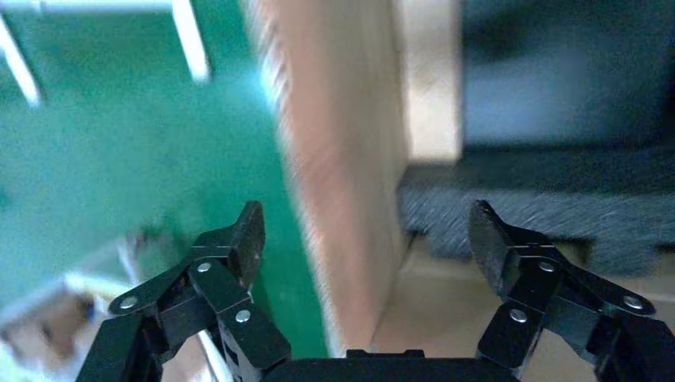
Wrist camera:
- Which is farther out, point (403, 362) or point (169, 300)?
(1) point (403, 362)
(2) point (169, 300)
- 2
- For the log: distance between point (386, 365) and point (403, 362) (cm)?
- 0.4 cm.
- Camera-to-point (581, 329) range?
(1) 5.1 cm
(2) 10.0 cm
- 2
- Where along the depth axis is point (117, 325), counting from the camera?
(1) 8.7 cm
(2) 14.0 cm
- 1
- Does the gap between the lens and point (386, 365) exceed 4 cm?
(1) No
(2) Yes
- 2
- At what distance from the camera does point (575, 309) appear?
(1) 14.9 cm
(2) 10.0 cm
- 2
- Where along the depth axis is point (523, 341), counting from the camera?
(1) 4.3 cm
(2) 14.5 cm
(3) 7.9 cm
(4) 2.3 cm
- 3
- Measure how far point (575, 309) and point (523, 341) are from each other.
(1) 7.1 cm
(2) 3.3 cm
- 2
